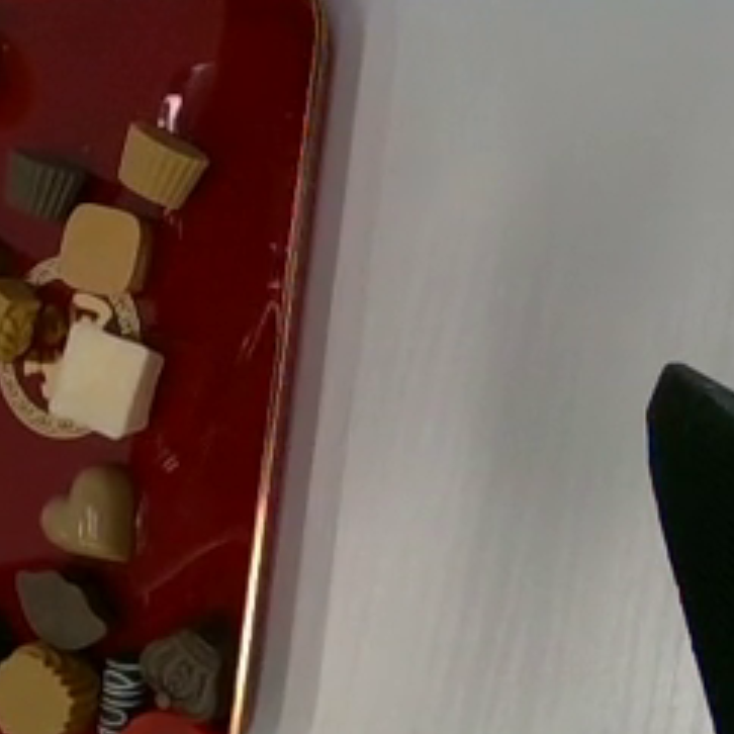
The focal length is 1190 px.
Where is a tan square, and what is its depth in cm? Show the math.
Position in the image: (104, 244)
Opposite edges: (96, 291), (112, 211)
Apparent span = √((112 − 96)² + (291 − 211)²) = 82 px
Real span ≈ 2.4 cm
Distance from the camera = focal length × real span / apparent span = 1190 × 2.4 / 82 = 34.8 cm
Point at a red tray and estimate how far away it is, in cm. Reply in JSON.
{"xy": [131, 31], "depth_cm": 36.3}
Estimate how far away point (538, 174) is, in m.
0.301
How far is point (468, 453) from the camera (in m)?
0.301
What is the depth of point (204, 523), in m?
0.333
